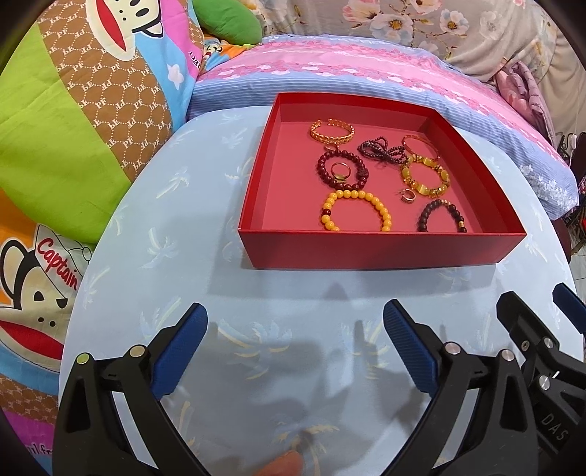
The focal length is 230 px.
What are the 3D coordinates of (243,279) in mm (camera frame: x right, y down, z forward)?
(-38, 32, 168)

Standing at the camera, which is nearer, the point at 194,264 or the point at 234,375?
the point at 234,375

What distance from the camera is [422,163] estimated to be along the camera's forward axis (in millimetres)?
243

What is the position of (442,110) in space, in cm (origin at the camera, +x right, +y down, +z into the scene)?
(30.7, -26.2, 33.3)

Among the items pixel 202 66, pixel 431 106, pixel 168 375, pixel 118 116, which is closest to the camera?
pixel 168 375

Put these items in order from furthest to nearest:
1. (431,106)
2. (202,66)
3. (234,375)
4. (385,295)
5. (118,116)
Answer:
(202,66) > (431,106) > (118,116) > (385,295) > (234,375)

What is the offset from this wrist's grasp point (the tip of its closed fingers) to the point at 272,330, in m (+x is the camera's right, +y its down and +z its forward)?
(-0.014, 0.029, 0.015)

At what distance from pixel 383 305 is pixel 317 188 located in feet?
0.414

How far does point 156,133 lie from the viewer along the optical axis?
28.5 cm

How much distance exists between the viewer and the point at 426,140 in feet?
0.888

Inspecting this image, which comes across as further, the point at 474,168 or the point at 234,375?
the point at 474,168

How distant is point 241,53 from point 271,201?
0.706m

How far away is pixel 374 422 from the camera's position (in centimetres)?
10.4

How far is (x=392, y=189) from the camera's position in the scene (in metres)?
0.216

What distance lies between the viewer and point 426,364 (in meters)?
0.061

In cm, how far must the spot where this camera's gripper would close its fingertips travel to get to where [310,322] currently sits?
3.2

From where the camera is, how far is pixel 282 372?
5.07 inches

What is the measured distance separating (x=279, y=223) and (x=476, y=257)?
18.0 cm

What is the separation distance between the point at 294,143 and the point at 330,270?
175mm

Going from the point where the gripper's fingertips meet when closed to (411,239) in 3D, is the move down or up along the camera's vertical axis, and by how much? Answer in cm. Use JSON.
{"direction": "up", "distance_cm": 3.4}

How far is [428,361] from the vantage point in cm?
6.0

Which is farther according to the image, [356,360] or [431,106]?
[431,106]

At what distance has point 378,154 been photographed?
0.803 feet

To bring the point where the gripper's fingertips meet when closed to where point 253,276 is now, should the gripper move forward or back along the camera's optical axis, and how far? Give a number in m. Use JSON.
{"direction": "forward", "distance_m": 0.039}

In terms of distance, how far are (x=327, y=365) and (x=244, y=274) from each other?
0.300ft

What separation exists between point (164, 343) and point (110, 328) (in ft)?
0.460

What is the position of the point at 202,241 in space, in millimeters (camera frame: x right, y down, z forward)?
(-80, 3, 190)
